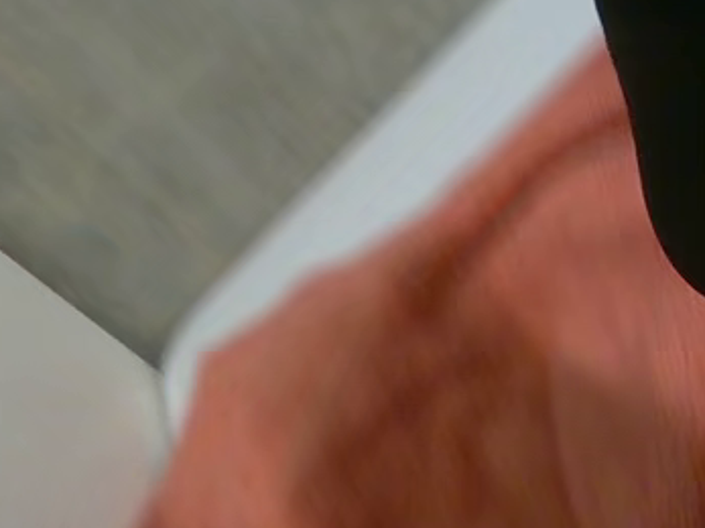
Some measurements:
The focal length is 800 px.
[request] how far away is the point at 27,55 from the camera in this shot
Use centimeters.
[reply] 48.1
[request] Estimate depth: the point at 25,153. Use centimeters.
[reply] 50.2
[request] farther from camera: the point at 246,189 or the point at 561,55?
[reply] point at 246,189
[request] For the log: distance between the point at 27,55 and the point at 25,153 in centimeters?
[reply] 6.4
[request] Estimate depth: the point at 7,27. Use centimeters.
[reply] 47.1
